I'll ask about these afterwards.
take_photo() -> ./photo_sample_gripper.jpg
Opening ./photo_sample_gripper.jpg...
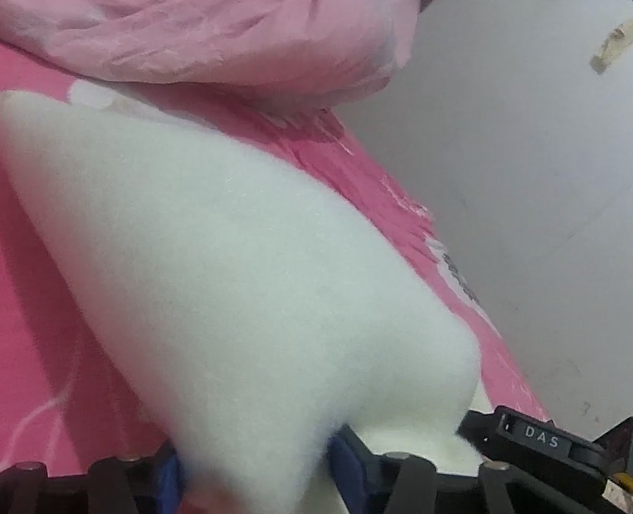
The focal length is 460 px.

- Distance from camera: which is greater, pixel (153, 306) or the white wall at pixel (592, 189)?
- the white wall at pixel (592, 189)
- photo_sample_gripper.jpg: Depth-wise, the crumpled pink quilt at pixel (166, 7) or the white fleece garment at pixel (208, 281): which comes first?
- the white fleece garment
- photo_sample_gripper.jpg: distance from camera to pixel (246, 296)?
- 150 mm
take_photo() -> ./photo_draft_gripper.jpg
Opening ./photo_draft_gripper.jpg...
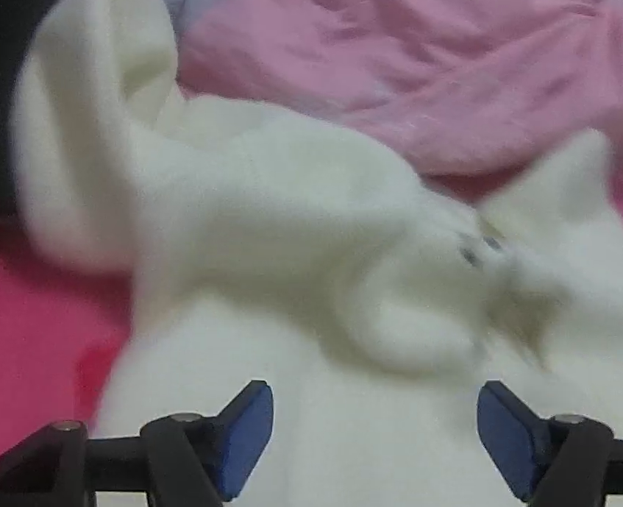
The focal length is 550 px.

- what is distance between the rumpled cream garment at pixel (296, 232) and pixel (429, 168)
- 255 mm
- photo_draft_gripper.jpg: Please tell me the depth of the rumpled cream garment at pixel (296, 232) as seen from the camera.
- 250 mm
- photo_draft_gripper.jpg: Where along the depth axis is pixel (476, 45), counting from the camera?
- 485 mm
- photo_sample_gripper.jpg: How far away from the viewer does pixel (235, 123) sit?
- 543 mm
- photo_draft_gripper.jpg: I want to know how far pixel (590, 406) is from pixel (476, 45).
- 347 mm
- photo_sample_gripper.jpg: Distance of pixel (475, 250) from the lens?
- 1463 mm
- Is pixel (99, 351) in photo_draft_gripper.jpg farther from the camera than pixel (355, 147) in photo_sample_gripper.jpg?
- no
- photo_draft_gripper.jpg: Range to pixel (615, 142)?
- 489 mm
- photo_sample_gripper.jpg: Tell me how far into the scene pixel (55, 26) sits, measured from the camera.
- 353 mm
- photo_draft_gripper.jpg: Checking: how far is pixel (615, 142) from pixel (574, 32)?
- 123 mm
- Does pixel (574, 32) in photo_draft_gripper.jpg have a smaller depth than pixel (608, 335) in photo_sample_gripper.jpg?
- yes
